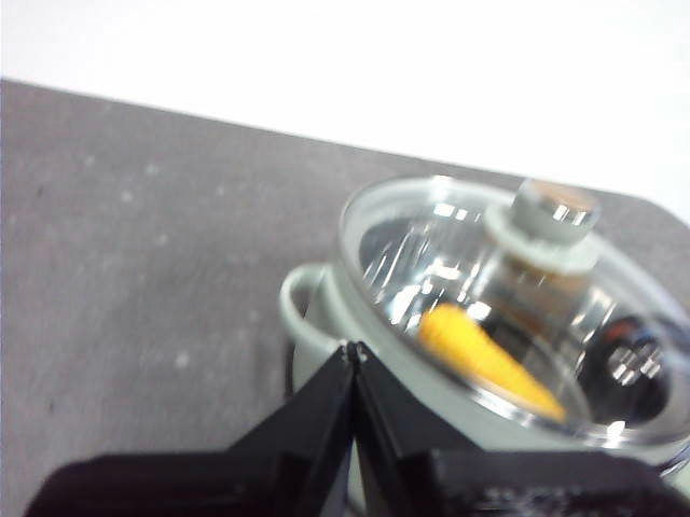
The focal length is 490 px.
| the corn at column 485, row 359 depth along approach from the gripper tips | 15.9 centimeters |
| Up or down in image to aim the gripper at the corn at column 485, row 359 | down |
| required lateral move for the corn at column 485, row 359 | right |
